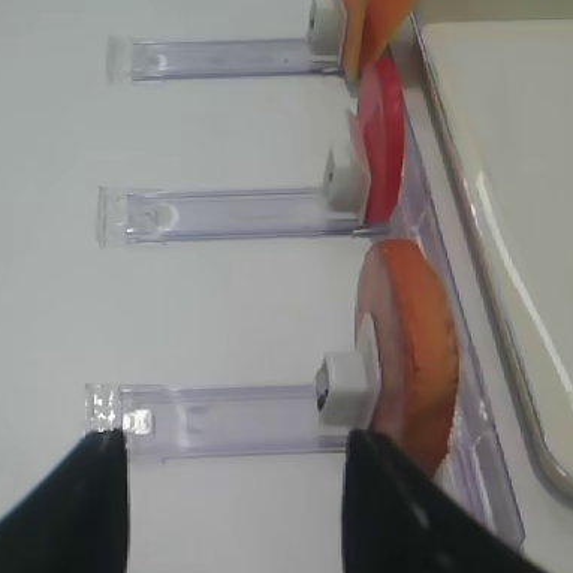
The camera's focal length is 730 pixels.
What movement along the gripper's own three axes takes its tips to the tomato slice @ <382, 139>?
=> 2.9 inches right, 0.3 inches up, 9.7 inches forward
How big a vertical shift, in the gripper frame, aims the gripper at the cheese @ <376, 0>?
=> 2.7 inches up
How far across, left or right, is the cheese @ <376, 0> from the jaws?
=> 3.5 inches right
